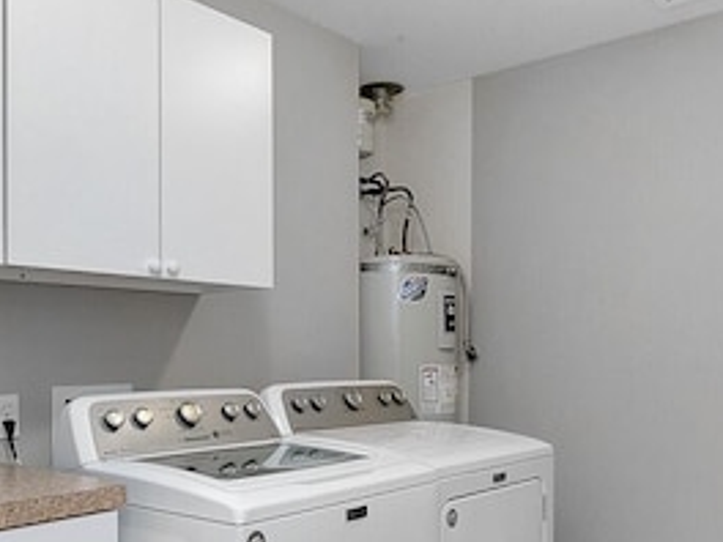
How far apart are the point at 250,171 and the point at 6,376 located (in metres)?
0.84

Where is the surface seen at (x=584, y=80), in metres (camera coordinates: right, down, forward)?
(0.85, -0.72, 3.32)

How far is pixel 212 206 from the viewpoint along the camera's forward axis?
6.96 ft

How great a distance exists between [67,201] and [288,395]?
0.98m

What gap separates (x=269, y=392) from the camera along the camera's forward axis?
8.00 feet

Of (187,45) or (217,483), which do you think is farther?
(187,45)

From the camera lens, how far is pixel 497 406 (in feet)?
11.3

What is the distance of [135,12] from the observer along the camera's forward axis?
195 centimetres

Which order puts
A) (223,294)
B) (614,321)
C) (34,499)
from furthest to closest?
(614,321)
(223,294)
(34,499)

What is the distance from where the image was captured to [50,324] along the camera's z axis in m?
2.11

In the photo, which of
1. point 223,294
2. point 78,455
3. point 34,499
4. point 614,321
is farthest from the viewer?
point 614,321

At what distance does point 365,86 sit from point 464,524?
2.22 m

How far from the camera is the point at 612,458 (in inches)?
123

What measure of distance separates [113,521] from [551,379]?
7.22 feet

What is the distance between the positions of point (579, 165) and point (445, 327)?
2.67 feet

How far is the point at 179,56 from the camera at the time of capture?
2.06 metres

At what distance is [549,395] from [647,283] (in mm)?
581

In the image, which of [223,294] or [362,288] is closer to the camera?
[223,294]

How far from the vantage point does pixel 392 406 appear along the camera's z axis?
9.39ft

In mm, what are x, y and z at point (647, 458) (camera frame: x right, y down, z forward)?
(1053, 706, 3049)

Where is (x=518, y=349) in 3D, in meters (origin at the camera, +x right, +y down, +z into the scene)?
(0.64, 0.33, 3.40)

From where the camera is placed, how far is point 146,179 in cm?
194

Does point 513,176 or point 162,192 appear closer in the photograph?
point 162,192
